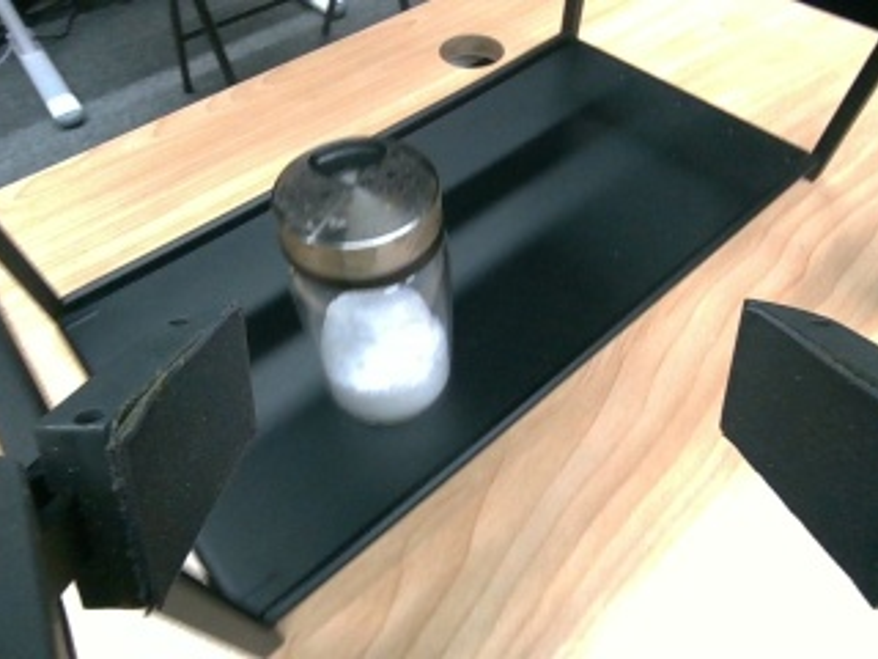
Prompt: Wider than 88 mm? I mean the metal-lidded jar at pixel <358, 190>. Write 1 for yes and 0 for no.
Response: 0

Prompt: Give me a length estimate for the metal-lidded jar at pixel <358, 190>. No need to be exact.
Response: Maybe 109 mm.

Prompt: What's the distance from my viewpoint to the metal-lidded jar at pixel <358, 190>? No need to be exact.
Response: I'd estimate 189 mm.

